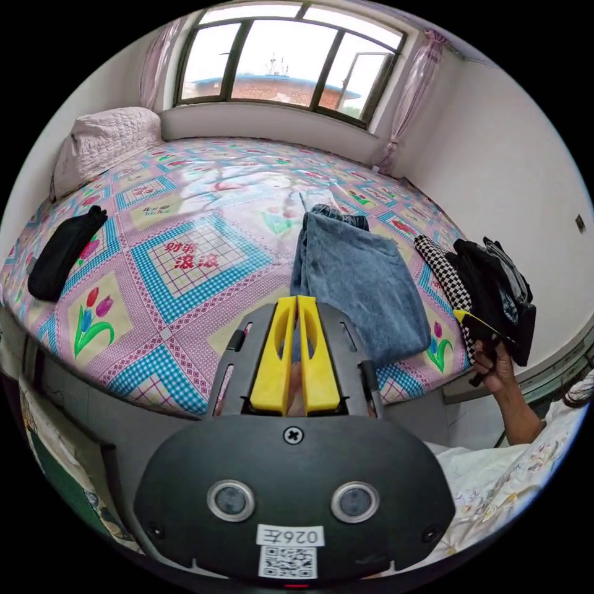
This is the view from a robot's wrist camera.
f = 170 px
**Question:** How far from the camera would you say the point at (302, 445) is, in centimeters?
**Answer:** Roughly 4.4 cm.

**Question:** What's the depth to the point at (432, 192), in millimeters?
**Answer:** Roughly 1247 mm.

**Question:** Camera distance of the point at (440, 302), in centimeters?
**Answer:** Roughly 43.6 cm.

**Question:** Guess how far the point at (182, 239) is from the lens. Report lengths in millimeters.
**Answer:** Roughly 331 mm.

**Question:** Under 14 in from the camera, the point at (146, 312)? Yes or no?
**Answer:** Yes.

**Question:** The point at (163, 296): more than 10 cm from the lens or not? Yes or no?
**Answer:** Yes.

